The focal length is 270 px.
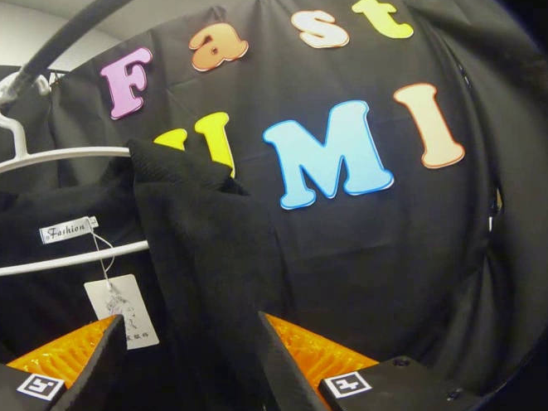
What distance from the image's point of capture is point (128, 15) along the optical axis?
65.66 inches

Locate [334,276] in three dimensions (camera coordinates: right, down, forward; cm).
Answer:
(18.7, 22.7, 74.4)

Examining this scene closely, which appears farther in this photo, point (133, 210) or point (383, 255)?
point (383, 255)

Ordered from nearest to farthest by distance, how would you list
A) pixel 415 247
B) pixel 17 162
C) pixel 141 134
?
pixel 17 162 → pixel 415 247 → pixel 141 134

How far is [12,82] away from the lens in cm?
10.8

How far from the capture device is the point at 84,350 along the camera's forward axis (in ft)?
0.258

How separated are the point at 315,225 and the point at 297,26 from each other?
779 millimetres

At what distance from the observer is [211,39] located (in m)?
0.802

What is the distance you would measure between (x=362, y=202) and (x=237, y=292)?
2.046 ft

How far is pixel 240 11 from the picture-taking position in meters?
0.779

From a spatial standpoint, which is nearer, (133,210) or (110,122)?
(133,210)

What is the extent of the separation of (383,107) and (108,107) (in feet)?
3.328

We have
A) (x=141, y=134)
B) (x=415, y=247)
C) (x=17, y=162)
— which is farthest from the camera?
(x=141, y=134)

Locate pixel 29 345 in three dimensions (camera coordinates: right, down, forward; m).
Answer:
(-0.204, 0.152, 0.129)

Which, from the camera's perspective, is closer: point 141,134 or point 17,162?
point 17,162

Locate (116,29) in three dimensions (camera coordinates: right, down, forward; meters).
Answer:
(-1.417, -2.135, 1.817)

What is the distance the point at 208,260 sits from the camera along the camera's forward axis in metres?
0.171

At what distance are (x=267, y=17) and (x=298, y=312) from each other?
1.151 meters

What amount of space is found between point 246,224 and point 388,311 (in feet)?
2.425

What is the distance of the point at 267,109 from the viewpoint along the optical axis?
787mm

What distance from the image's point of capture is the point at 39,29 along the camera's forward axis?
3.824 feet

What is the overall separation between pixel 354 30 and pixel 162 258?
1009 mm

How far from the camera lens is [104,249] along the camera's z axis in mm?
180
